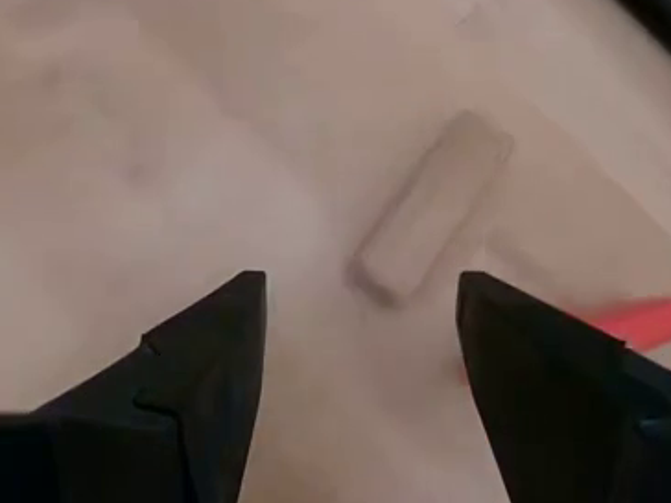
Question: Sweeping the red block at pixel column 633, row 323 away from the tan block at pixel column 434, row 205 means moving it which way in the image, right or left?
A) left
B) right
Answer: B

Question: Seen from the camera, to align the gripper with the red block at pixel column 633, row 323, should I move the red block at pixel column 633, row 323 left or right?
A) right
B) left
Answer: B

